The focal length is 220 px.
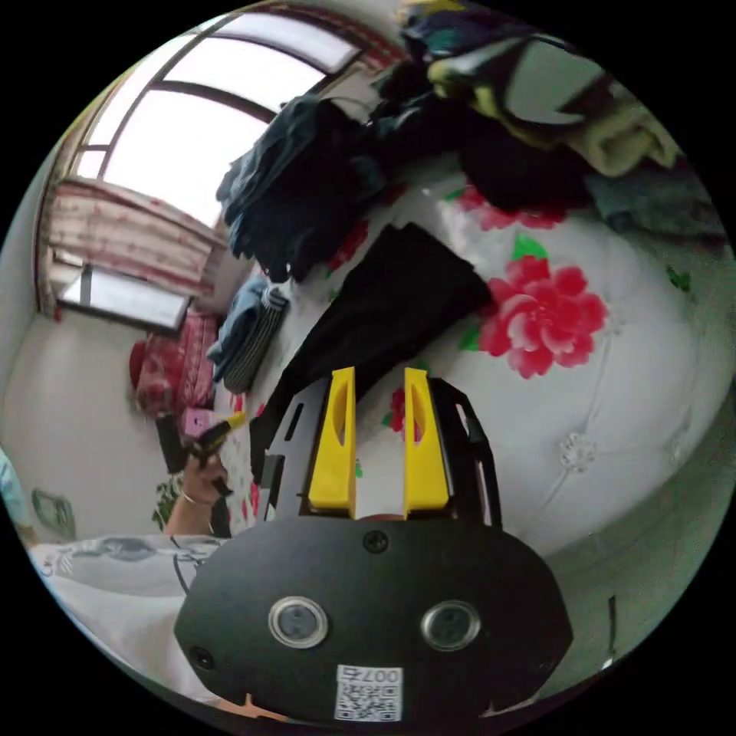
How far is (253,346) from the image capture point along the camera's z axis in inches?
26.96

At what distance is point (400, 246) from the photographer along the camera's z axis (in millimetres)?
316

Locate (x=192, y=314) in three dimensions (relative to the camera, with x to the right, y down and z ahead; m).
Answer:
(-1.855, -0.660, 1.766)

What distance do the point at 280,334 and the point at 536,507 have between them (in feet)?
2.43

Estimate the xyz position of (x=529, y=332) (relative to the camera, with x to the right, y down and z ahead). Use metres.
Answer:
(0.171, -0.049, 0.193)

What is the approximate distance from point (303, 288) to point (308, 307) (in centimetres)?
10.5

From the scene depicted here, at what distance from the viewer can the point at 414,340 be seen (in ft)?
0.88

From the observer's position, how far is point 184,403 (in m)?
1.46

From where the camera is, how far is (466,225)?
26.4 centimetres

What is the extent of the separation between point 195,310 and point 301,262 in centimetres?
211.3

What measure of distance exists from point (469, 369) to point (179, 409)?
221.1cm

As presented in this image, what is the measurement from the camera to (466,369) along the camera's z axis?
239 millimetres

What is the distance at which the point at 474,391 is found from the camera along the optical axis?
0.23 metres

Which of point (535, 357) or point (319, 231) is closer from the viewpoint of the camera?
point (535, 357)

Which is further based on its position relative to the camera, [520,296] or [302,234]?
[302,234]

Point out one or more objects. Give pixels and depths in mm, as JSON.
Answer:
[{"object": "pants", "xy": [391, 307], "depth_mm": 305}]

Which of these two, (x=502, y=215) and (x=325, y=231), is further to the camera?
(x=325, y=231)

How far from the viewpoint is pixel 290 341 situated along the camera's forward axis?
0.60m
